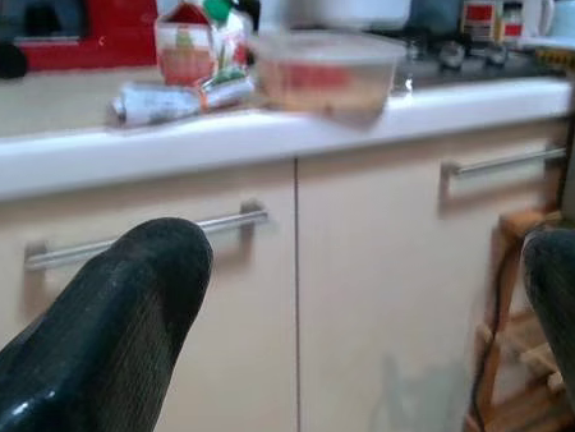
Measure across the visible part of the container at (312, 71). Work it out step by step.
Real size ≈ 12.7 cm
Endpoints: (258, 71), (394, 71)
Size in pixels = 394 - 258 = 136 px
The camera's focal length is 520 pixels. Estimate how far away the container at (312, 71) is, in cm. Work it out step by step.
Distance = focal length · real size / size in pixels = 520 · 12.7 / 136 = 48.6 cm
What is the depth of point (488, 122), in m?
0.599
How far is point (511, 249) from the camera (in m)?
0.711
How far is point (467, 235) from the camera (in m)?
0.687
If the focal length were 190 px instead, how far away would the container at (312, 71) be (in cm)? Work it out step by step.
Distance = focal length · real size / size in pixels = 190 · 12.7 / 136 = 17.7 cm
